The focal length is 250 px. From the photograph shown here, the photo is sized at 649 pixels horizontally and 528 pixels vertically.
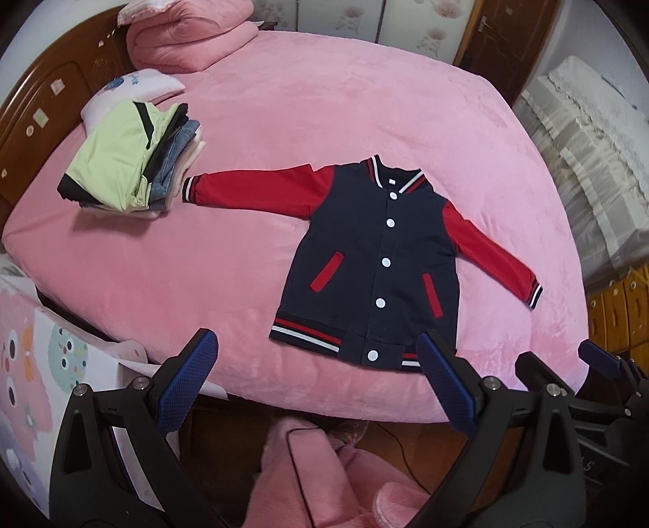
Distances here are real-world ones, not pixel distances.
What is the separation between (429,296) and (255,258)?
0.363 meters

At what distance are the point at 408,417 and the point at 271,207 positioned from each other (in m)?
0.517

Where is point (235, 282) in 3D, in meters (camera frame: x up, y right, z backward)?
(-0.039, -0.173, -0.474)

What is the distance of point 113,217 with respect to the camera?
0.493 metres

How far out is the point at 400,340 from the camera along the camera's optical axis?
432mm

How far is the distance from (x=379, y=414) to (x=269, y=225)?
442mm

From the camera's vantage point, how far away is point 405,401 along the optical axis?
0.392 m

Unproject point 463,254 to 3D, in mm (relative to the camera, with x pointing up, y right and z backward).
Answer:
(21, 331, -522)

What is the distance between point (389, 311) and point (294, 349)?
0.190 metres

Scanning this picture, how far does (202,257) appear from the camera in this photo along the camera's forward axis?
48.8cm

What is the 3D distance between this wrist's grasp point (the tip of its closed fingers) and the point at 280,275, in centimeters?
36.6

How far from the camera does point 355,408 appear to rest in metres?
0.393

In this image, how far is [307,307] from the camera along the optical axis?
0.452 m

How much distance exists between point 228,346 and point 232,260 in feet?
0.574

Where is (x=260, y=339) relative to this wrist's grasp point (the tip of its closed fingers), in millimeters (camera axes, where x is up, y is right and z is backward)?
(-104, -113, -299)

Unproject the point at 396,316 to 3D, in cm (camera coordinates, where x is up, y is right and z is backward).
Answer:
(-10.2, 13.9, -45.4)

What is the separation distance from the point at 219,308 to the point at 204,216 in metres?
0.220

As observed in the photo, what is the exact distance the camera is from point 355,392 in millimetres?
400

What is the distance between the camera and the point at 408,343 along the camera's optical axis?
1.412ft

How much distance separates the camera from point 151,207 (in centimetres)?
47.2
